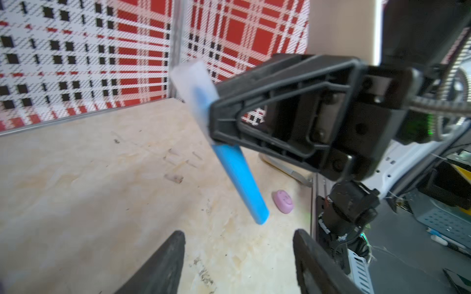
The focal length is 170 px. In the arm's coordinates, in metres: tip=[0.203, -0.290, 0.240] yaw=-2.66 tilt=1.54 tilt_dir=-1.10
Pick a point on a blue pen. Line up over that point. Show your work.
Blue pen: pixel (240, 178)
Where the gripper would land: below the picture
Gap right in the picture ≈ -0.004 m
Gap up in the picture ≈ 0.026 m
Picture right, in the arm's axes = (cos(yaw), sin(yaw)) = (cos(-2.66), sin(-2.66)) = (-0.886, -0.463)
Picture up, in the arm's axes = (-sin(yaw), cos(yaw)) = (0.463, -0.886)
Move = gap right * picture right + gap up * picture up = -0.004 * (-0.886, -0.463) + 0.026 * (0.463, -0.886) = (0.016, -0.021) m
New position = tip + move = (0.203, -0.290) + (0.016, -0.021) = (0.219, -0.311) m
Length of the move = sqrt(0.016^2 + (-0.021)^2) = 0.026 m
Lined up before moving (within 0.02 m)? 0.026 >= 0.02, so no
